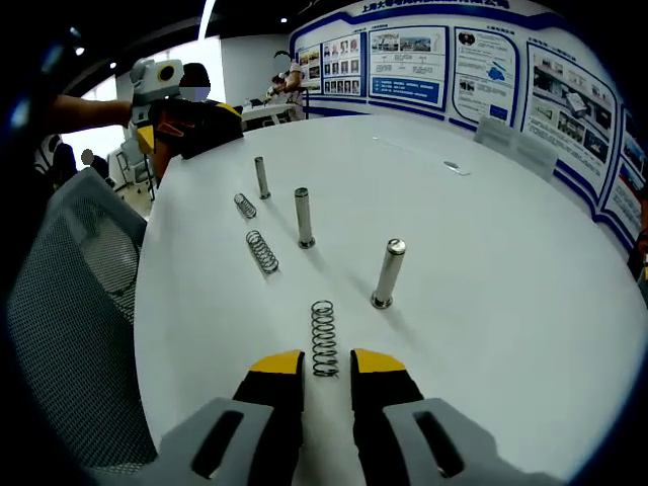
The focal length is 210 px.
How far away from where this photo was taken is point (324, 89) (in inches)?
118.22

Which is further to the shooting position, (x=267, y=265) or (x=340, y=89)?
(x=340, y=89)

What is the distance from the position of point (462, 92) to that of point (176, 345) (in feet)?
8.073

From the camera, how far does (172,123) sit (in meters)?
0.228

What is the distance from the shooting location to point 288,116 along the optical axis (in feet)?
7.262

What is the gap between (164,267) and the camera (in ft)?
0.606

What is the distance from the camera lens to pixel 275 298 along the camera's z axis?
6.34 inches

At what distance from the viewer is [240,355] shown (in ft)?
0.409

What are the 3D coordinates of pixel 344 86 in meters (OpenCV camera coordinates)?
(0.265, -2.552, 2.605)

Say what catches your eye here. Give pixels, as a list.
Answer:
- grey mesh chair (71, 305)

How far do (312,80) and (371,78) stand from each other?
160.5 centimetres

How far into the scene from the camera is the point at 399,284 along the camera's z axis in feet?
0.553

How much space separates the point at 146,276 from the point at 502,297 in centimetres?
37.1

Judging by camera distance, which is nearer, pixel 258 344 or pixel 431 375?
pixel 431 375

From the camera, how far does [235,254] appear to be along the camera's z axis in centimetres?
19.9

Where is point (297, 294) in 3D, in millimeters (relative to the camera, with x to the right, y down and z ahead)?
(-24, 34, 164)

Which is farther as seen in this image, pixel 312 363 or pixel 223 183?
pixel 223 183

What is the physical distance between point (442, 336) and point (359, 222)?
0.147 metres
